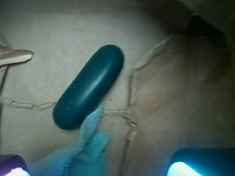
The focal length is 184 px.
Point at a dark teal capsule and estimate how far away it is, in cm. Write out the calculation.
Position in the image: (89, 85)
Opposite edges: (59, 127), (120, 48)
Size in the image = √((120 − 59)² + (127 − 48)²) = 100 px
True size ≈ 7.2 cm
Depth = focal length × true size / size in the image = 184 × 7.2 / 100 = 13.2 cm
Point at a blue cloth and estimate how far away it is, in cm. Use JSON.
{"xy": [81, 169], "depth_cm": 13.4}
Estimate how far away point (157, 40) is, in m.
0.145
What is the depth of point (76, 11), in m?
0.139
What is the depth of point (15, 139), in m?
0.142
